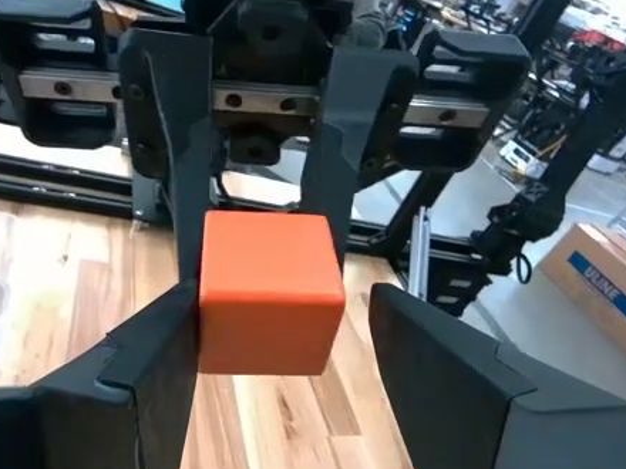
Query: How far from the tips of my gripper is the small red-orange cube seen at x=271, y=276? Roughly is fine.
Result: 0.01 meters
